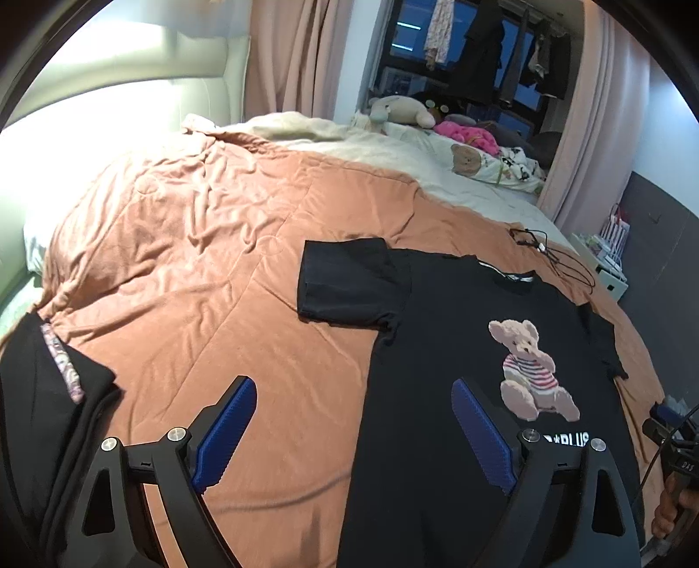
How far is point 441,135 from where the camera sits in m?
1.325

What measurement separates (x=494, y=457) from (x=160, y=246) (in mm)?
511

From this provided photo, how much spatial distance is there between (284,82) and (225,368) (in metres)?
1.435

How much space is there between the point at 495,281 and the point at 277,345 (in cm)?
44.1

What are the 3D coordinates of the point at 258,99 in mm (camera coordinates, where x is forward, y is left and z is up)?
(1086, 497, 1108)

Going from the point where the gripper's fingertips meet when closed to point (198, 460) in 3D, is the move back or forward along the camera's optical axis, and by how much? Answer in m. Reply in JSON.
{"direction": "back", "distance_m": 0.071}

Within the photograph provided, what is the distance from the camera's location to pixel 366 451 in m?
0.240

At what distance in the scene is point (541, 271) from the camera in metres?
0.598

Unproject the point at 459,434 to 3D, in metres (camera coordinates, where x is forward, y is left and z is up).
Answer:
(0.266, -0.125, -0.149)

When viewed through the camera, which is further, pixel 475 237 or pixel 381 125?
pixel 381 125

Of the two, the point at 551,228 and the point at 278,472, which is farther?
the point at 551,228

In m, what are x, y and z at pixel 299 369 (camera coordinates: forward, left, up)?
(0.302, 0.059, -0.075)

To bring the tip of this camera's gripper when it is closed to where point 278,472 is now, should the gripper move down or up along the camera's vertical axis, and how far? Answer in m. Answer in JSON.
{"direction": "down", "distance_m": 0.122}

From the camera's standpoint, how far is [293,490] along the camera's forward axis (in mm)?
199

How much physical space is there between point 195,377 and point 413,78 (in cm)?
242.9

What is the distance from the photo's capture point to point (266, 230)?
47.9cm

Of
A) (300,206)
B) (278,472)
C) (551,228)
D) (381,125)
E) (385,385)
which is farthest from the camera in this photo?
(381,125)

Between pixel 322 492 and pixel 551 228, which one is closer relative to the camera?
pixel 322 492

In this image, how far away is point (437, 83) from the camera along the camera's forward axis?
1543 mm

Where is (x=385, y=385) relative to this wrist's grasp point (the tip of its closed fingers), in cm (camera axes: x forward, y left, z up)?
(17.4, -4.1, -6.0)

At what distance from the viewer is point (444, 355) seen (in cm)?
35.4

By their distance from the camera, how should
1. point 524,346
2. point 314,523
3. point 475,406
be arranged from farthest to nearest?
point 524,346
point 314,523
point 475,406

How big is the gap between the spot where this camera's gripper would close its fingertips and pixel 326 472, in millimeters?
154

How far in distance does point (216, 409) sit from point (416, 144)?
5.033 feet

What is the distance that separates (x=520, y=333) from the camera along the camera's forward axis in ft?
1.404

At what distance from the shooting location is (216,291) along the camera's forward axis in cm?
36.3

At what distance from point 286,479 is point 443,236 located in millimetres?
590
